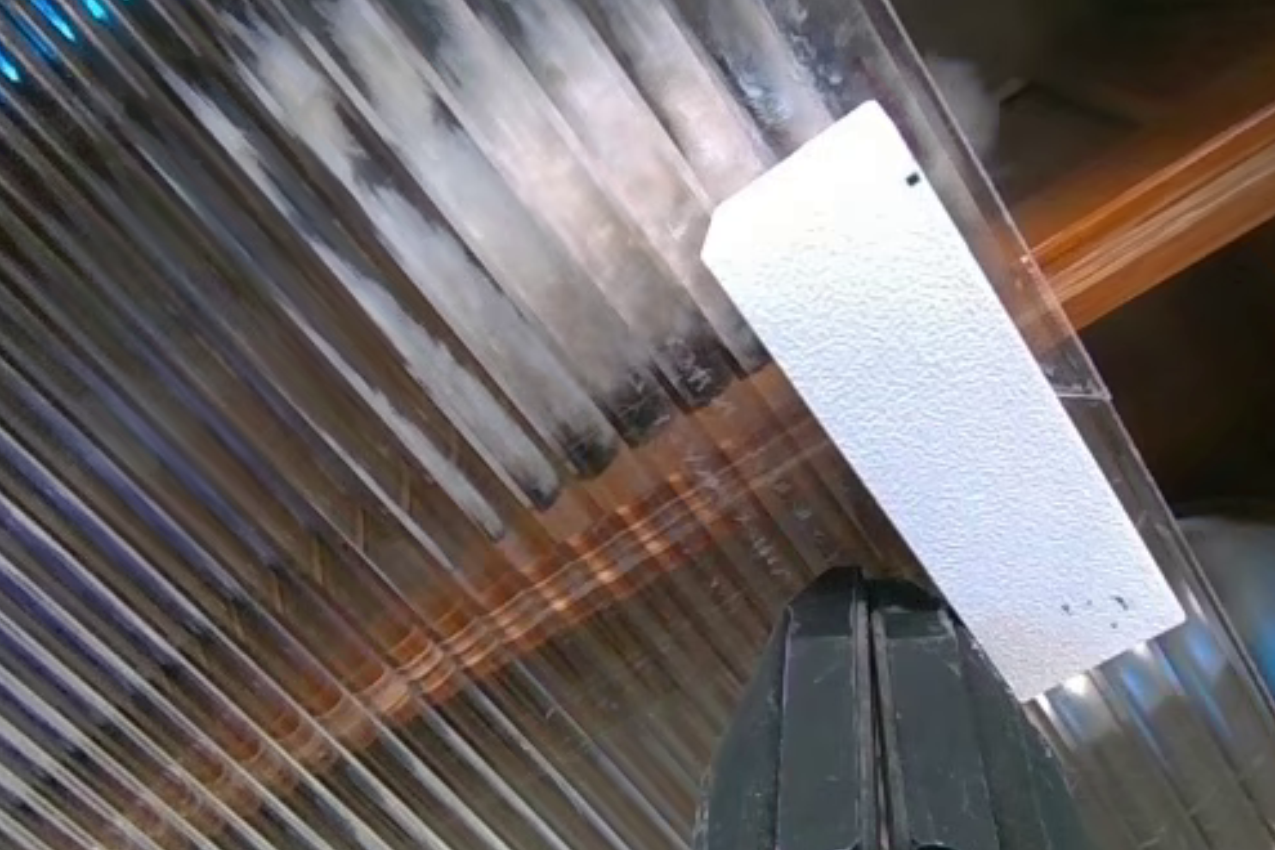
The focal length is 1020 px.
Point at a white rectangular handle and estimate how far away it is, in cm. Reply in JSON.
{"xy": [936, 392], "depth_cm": 9.3}
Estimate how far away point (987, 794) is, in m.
0.07
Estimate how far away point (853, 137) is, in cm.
8.7
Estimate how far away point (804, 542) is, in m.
0.12
